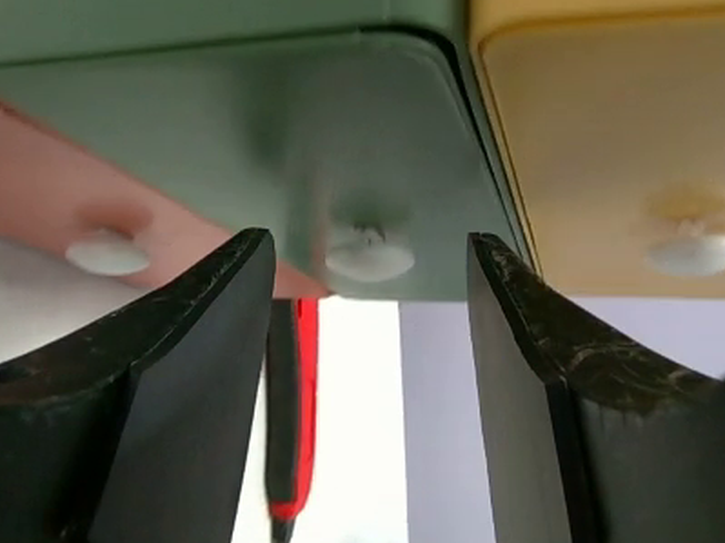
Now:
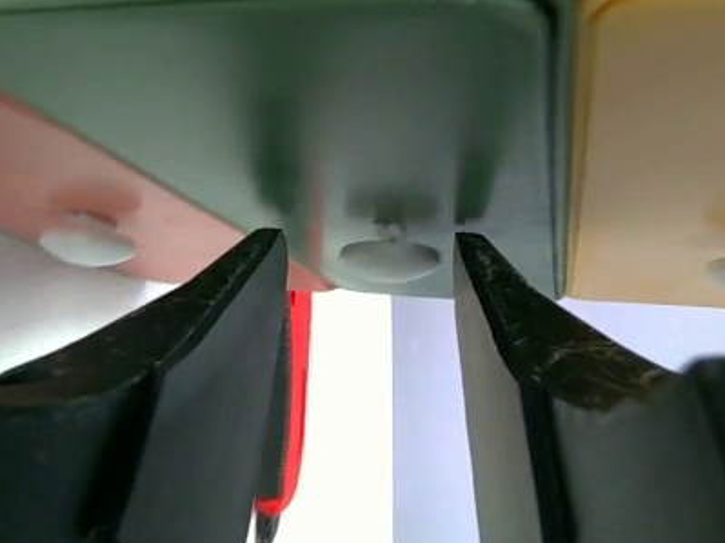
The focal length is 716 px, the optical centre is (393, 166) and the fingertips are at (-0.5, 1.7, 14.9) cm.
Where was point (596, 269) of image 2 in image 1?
[561, 264]
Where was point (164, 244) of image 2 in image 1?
[173, 253]
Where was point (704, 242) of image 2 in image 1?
[642, 232]
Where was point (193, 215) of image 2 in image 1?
[200, 227]
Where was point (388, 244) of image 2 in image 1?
[367, 245]
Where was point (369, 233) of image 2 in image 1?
[349, 236]
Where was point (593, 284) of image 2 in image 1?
[564, 278]
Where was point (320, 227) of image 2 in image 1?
[318, 236]
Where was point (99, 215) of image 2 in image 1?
[117, 229]
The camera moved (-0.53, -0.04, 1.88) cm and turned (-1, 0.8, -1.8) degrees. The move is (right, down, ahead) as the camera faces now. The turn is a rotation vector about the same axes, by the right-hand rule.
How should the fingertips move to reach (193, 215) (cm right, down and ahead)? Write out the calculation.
Match in image 1: (200, 227)
Lens distortion: small
Corrected for the turn = (200, 227) rotated by (1, -0.8, 1.8) degrees = (188, 208)
Parallax in y = 208 − 215 = -7 px, too small to triangulate
Depth by eye ≈ 15.5 cm
Right of the camera = (x − centre x) × depth / focal length = (193 − 393) × 15.5 / 716 = -4.3 cm
Down from the camera = (y − centre y) × depth / focal length = (215 − 166) × 15.5 / 716 = 1.1 cm
From the fingertips = (right, down, depth) − fingertips = (-4.3, 1.1, 15.5) − (-0.5, 1.7, 14.9) = (-3.8, -0.6, 0.6) cm
Is that point where the fingertips would close? maybe
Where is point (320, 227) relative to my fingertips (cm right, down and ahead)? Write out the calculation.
Match in image 1: (318, 236)
Lens distortion: small
Corrected for the turn = (318, 236) rotated by (1, -0.8, 1.8) degrees = (306, 221)
Parallax in x = 306 − 320 = -14 px
Pixels from centre = 306 − 393 = -87 px
Depth = (focal length × move right − pixels from centre × move ahead) / parallax = (716 × (-0.53) − (-87) × 1.88) / (-14) = (-379.48 − (-163.56)) / (-14) = -215.92 / (-14) = 15.4 cm
Right of the camera = (x − centre x) × depth / focal length = (320 − 393) × 15.4 / 716 = -1.6 cm
Down from the camera = (y − centre y) × depth / focal length = (227 − 166) × 15.4 / 716 = 1.3 cm
From the fingertips = (right, down, depth) − fingertips = (-1.6, 1.3, 15.4) − (-0.5, 1.7, 14.9) = (-1.1, -0.4, 0.5) cm
Is that point where the fingertips would close? maybe
